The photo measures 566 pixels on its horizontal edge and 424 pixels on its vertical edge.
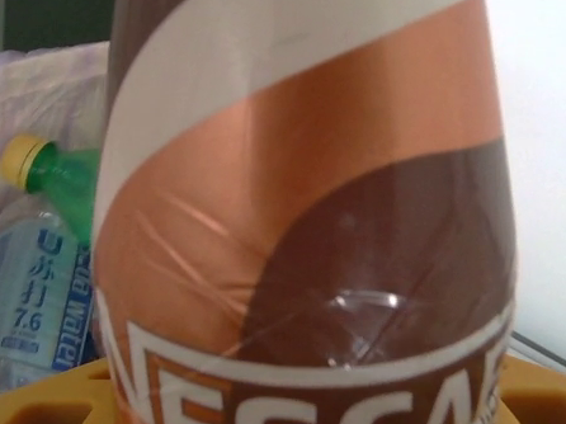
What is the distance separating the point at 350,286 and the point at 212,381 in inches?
0.72

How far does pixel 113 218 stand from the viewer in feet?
0.198

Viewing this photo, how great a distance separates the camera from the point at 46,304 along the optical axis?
0.255m

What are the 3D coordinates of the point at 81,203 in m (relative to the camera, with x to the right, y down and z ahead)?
(-0.109, -0.005, 0.269)

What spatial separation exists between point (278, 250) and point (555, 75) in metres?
0.522

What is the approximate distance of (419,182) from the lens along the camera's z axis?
57 mm

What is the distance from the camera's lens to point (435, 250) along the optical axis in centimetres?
5.7

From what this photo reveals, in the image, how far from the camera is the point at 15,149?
26.8 centimetres

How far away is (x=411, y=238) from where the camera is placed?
56 millimetres

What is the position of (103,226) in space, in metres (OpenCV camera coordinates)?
(-0.022, 0.002, 0.062)

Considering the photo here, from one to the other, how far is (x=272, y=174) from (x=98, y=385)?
47 millimetres

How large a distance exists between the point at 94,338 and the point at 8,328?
46 millimetres

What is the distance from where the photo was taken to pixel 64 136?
0.303 metres

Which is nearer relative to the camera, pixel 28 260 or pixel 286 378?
pixel 286 378

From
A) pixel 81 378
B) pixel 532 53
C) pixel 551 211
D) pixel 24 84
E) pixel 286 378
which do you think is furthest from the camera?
pixel 551 211

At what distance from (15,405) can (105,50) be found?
0.243 metres

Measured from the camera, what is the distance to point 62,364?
9.84 inches

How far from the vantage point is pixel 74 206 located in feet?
0.888

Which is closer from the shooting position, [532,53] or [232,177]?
[232,177]

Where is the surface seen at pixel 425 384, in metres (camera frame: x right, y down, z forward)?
(0.016, 0.019, 0.056)

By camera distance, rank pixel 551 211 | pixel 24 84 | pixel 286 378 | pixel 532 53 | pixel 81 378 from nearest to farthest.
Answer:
pixel 286 378
pixel 81 378
pixel 24 84
pixel 532 53
pixel 551 211

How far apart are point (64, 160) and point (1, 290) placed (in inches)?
2.92

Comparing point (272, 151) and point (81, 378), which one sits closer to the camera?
point (272, 151)
